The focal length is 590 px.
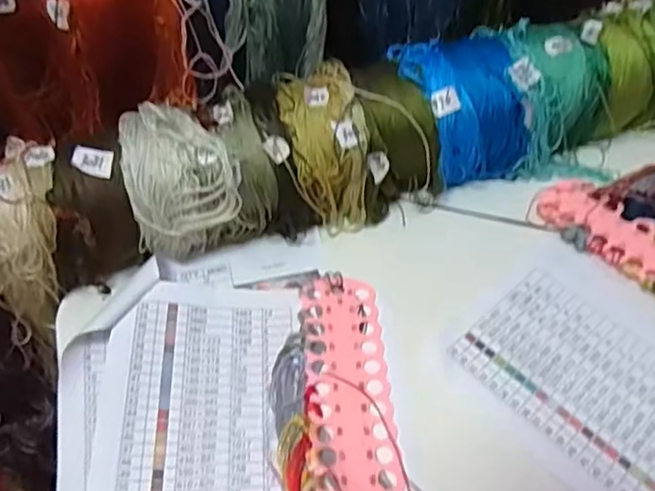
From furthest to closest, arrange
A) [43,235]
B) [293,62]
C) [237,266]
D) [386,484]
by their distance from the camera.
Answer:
[293,62] → [237,266] → [43,235] → [386,484]

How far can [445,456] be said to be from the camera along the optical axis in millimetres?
382

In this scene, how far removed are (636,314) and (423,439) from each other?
0.196 metres

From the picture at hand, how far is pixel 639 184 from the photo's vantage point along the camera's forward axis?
1.697 feet

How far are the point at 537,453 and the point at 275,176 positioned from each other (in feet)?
0.862

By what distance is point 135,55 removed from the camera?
53.4cm

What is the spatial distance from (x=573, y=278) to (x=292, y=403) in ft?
0.797

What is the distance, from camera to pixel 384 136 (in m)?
0.460

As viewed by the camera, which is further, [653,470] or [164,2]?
[164,2]

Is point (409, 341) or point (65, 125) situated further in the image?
point (65, 125)

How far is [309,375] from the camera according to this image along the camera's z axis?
41.0 cm

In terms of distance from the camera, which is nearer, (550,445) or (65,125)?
(550,445)

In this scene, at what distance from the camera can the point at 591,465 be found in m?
0.378

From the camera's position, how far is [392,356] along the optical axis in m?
0.427

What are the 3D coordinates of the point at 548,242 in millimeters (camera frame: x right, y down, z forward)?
(183, -3, 491)

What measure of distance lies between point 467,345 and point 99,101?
38.5 cm

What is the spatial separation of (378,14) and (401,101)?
0.160 meters

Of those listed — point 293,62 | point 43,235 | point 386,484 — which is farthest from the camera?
point 293,62

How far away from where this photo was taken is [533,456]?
38.1 cm

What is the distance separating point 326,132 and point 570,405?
26.1 cm

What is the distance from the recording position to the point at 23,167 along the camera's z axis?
0.411 m

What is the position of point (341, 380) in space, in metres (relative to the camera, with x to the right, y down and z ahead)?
(0.010, 0.094, 0.409)

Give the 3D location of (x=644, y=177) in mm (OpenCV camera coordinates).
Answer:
(279, -60, 524)
